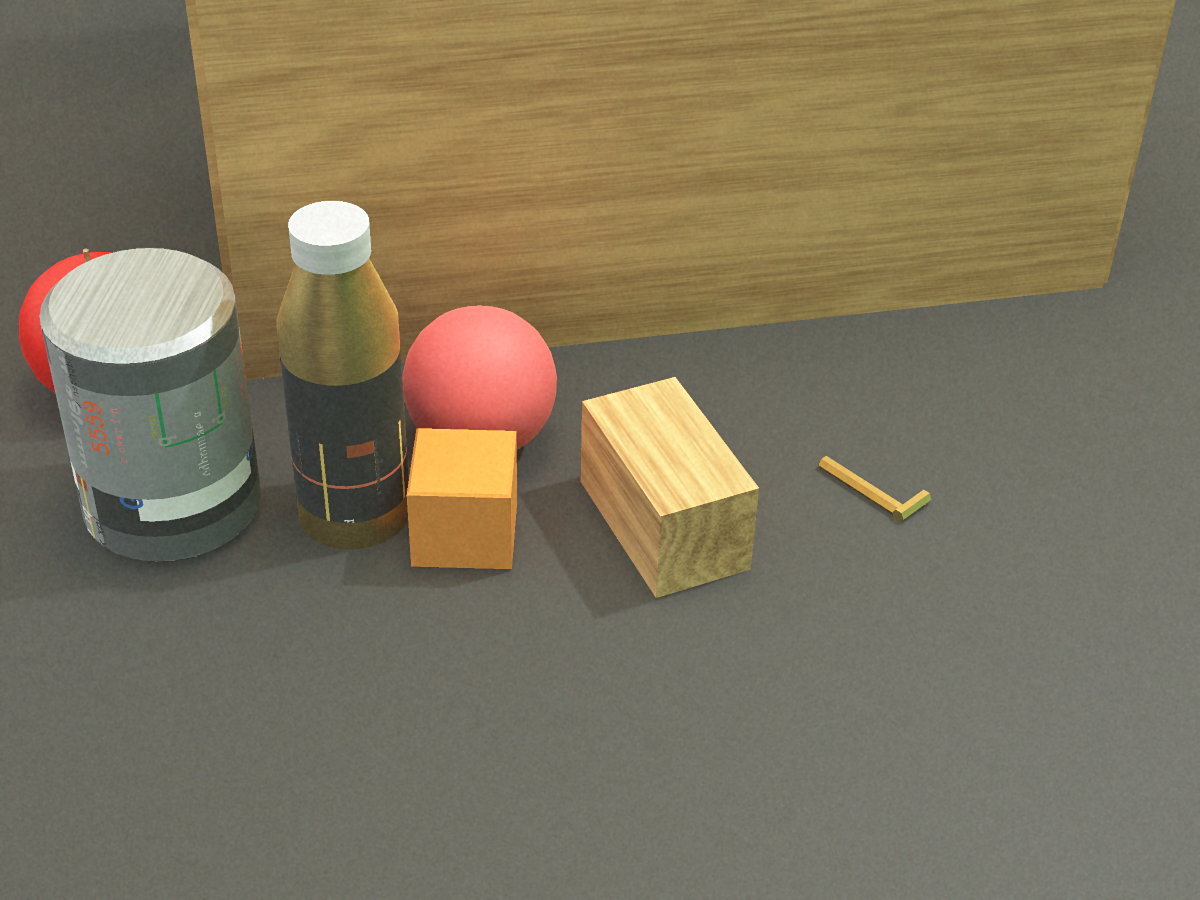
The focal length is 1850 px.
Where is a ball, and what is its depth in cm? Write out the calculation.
Pixel: (480, 374)
Edge pixels: (469, 429), (495, 308)
Span in the image = sqrt((495 - 469)^2 + (429 - 308)^2) = 124 px
Real span ≈ 5.4 cm
Distance from the camera = focal length * real span / span in the image = 1850 * 5.4 / 124 = 80.6 cm
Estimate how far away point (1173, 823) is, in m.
0.666
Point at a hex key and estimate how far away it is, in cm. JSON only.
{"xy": [874, 492], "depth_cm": 79.2}
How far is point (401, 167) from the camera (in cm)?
79.4
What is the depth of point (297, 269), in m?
0.696
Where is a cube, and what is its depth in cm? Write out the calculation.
Pixel: (462, 498)
Edge pixels: (460, 567), (463, 430)
Span in the image = sqrt((463 - 460)^2 + (567 - 430)^2) = 137 px
Real span ≈ 5.6 cm
Distance from the camera = focal length * real span / span in the image = 1850 * 5.6 / 137 = 75.6 cm
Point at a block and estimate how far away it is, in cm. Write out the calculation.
Pixel: (668, 486)
Edge pixels: (611, 394), (728, 575)
Span in the image = sqrt((728 - 611)^2 + (575 - 394)^2) = 216 px
Real span ≈ 9.0 cm
Distance from the camera = focal length * real span / span in the image = 1850 * 9.0 / 216 = 77.1 cm
